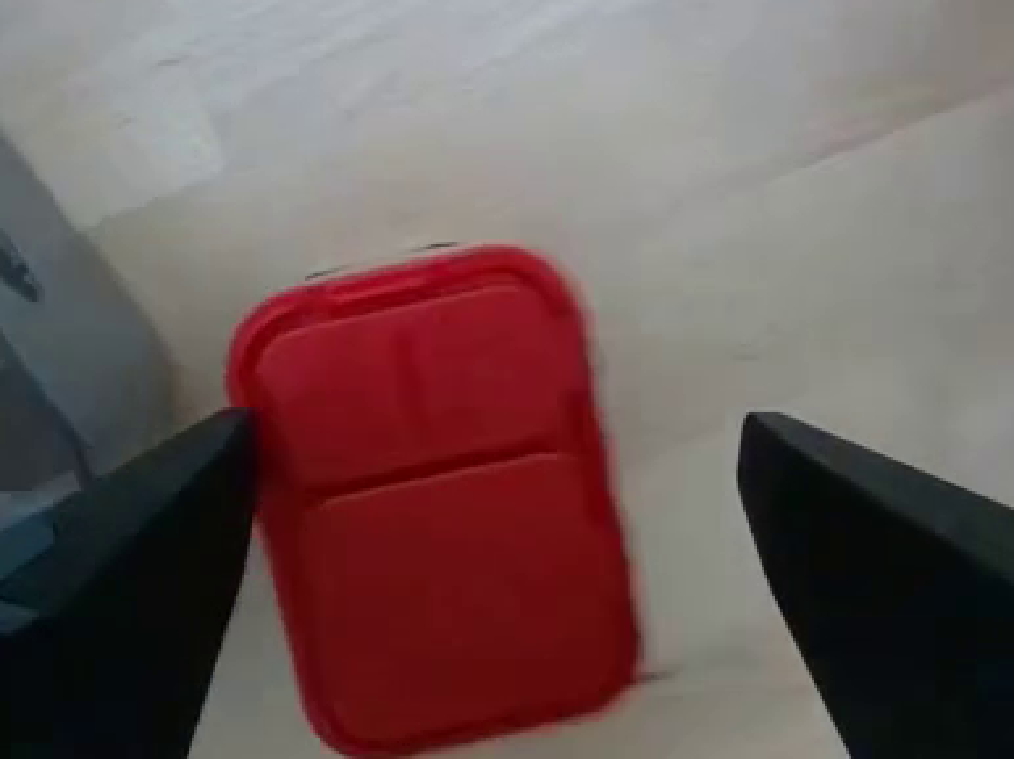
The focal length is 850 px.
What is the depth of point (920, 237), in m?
0.201
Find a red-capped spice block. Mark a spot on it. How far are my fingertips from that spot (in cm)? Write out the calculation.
Where the fingertips would meet: pixel (475, 449), depth ≈ 11.0 cm
Red-capped spice block: pixel (408, 374), depth ≈ 10.8 cm
Forward = object depth - fingertip depth = 10.8 - 11.0 = -0.2 cm
Right of the fingertips ≈ -0.9 cm
Down from the fingertips ≈ -1.0 cm
Straight-line distance = √(forward² + right² + down²) = √((-0.2)² + (-0.9)² + (-1.0)²) = 1.4 cm
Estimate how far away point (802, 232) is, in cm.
19.9
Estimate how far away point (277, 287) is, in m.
0.192
